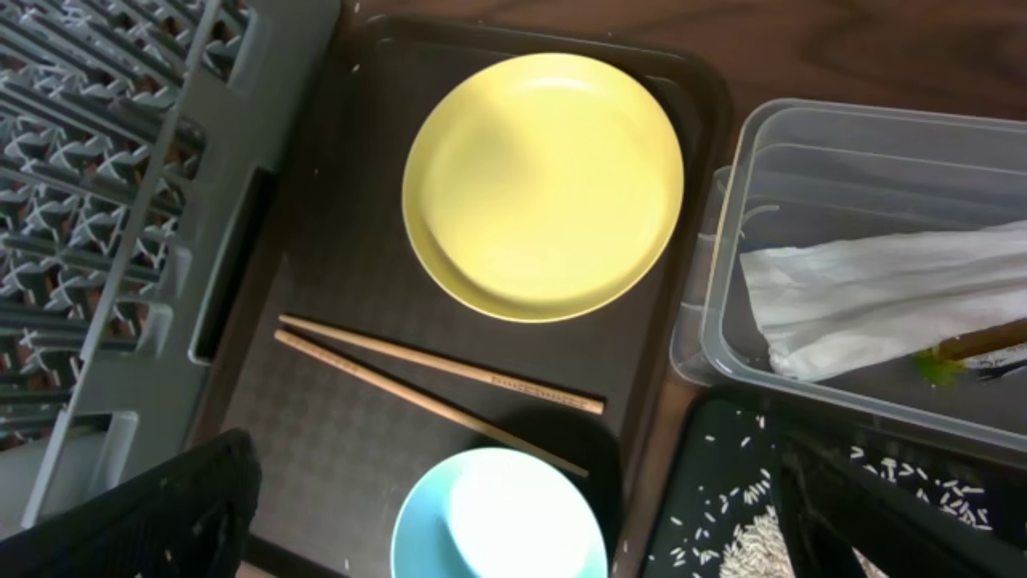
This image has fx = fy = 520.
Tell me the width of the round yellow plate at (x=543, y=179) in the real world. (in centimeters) 18.8 centimeters
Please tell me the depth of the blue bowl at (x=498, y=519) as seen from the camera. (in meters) 0.319 meters
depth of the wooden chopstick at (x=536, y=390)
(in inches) 13.3 inches
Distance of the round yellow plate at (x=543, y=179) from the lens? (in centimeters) 36.1 centimeters
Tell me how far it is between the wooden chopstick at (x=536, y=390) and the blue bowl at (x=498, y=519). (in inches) 3.2 inches
